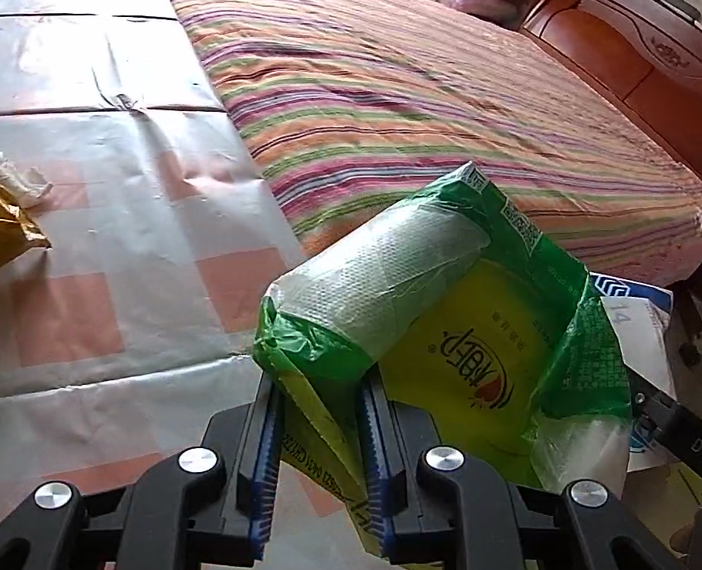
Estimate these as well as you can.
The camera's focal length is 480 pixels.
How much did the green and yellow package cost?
I can't tell the price of the package from the photo.
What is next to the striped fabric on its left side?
A shiny, silvery-white covering with pinkish squares lies to the left of the striped fabric.
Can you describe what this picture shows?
A black gripper is at an opened green and yellow plastic package, with a checked covering on the left and a colourful striped fabric behind it.
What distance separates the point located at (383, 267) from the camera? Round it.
about 12 cm
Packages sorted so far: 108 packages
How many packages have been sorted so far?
So far, 108 packages have been sorted.
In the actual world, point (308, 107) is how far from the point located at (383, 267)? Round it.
about 39 cm
